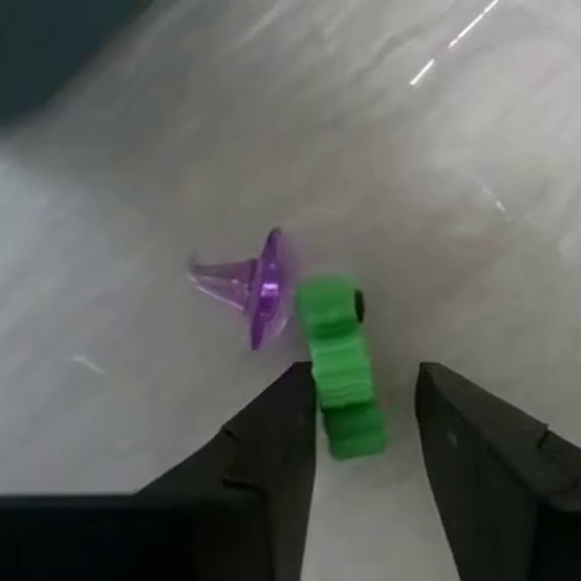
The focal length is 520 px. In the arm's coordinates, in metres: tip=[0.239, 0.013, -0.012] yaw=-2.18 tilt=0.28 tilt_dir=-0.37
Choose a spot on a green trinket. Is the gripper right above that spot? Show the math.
Green trinket: at (341, 365)
Where the gripper would land: (371, 386)
Gap right in the picture ~ -0.006 m
Gap up in the picture ~ 0.009 m
Picture right, in the arm's axes = (cos(yaw), sin(yaw)) = (cos(-2.18), sin(-2.18)) = (-0.572, -0.820)
Picture up, in the arm's axes = (-sin(yaw), cos(yaw)) = (0.820, -0.572)
Move = gap right * picture right + gap up * picture up = -0.006 * (-0.572, -0.820) + 0.009 * (0.820, -0.572) = (0.011, 0.000) m
Target = tip + move = (0.239, 0.013) + (0.011, 0.000) = (0.250, 0.013) m
Distance to move = sqrt(0.011**2 + 0.000**2) = 0.011 m
Lined up (within 0.02 m)? 0.011 < 0.02, so yes
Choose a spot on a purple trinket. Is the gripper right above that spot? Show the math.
Purple trinket: at (254, 288)
Where the gripper would land: (371, 386)
Gap right in the picture ~ -0.023 m
Gap up in the picture ~ 0.021 m
Picture right, in the arm's axes = (cos(yaw), sin(yaw)) = (cos(-2.18), sin(-2.18)) = (-0.572, -0.820)
Picture up, in the arm's axes = (-sin(yaw), cos(yaw)) = (0.820, -0.572)
Move = gap right * picture right + gap up * picture up = -0.023 * (-0.572, -0.820) + 0.021 * (0.820, -0.572) = (0.030, 0.007) m
Target = tip + move = (0.239, 0.013) + (0.030, 0.007) = (0.269, 0.020) m
Distance to move = sqrt(0.030**2 + 0.007**2) = 0.031 m
Lined up (within 0.02 m)? 0.031 >= 0.02, so no
